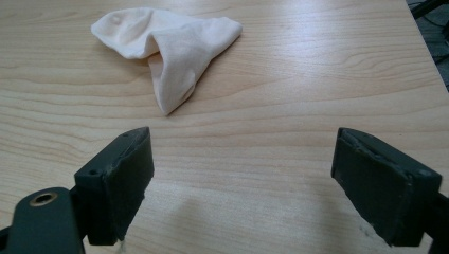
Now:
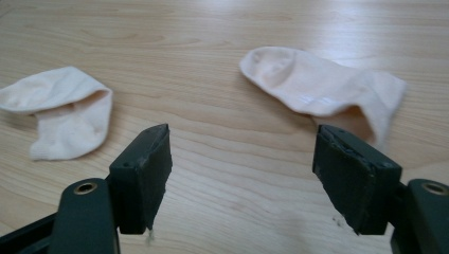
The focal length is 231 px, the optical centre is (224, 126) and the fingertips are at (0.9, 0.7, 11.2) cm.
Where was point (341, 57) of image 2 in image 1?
[200, 12]
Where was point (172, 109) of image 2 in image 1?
[25, 76]
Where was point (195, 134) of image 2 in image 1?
[39, 95]
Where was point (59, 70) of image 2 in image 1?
out of view
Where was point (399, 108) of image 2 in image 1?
[233, 47]
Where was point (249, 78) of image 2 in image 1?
[99, 38]
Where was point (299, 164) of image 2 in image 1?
[126, 107]
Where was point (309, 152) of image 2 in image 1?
[139, 95]
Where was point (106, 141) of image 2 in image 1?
out of view
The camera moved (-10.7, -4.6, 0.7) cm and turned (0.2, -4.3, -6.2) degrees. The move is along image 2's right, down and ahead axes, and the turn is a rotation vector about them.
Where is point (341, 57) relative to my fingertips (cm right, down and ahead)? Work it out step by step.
Same point in image 1: (200, 12)
Lens distortion: small
With the camera's turn undone = (200, 12) rotated by (-0.2, 4.3, 6.2) degrees = (230, 12)
Parallax in x = 230 - 341 = -111 px
Pixels from centre = 230 - 224 = 6 px
Depth = (focal length · move right - pixels from centre · move ahead) / parallax = (231 · (-10.7) - 6 · 0.7) / (-111) = (-2471.7 - 4.2) / (-111) = -2475.9 / (-111) = 22.3 cm
Right of the camera = (x - centre x) · depth / focal length = (341 - 224) · 22.3 / 231 = 11.3 cm
Down from the camera = (y - centre y) · depth / focal length = (57 - 126) · 22.3 / 231 = -6.7 cm
Offset = (right, down, depth) - fingertips = (11.3, -6.7, 22.3) - (0.9, 0.7, 11.2) = (10.4, -7.4, 11.1) cm
If I closed now, would that point be between the fingertips? no
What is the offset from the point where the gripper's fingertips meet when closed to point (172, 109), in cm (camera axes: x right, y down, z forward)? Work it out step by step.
Same point in image 1: (25, 76)
Lens distortion: small
With the camera's turn undone = (25, 76) rotated by (-0.2, 4.3, 6.2) degrees = (60, 61)
Parallax in x = 60 - 172 = -112 px
Pixels from centre = 60 - 224 = -164 px
Depth = (focal length · move right - pixels from centre · move ahead) / parallax = (231 · (-10.7) - (-164) · 0.7) / (-112) = (-2471.7 - (-114.8)) / (-112) = -2356.9 / (-112) = 21.0 cm
Right of the camera = (x - centre x) · depth / focal length = (172 - 224) · 21.0 / 231 = -4.7 cm
Down from the camera = (y - centre y) · depth / focal length = (109 - 126) · 21.0 / 231 = -1.5 cm
Offset = (right, down, depth) - fingertips = (-4.7, -1.5, 21.0) - (0.9, 0.7, 11.2) = (-5.6, -2.2, 9.8) cm
If I closed now, would that point be between the fingertips? no
